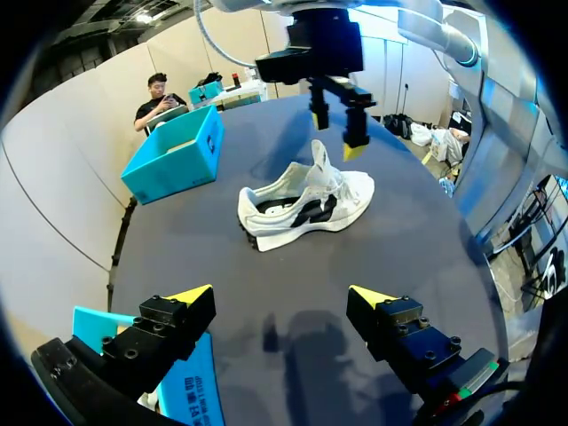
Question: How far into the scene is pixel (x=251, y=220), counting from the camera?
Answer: 0.309 meters

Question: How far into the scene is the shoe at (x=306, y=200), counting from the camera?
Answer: 0.308 meters

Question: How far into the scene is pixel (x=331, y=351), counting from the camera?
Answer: 0.233 meters

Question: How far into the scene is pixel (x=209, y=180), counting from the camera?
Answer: 0.517 meters

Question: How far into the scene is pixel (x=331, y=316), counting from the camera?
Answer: 0.271 meters

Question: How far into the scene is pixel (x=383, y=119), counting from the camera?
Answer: 1.981 meters

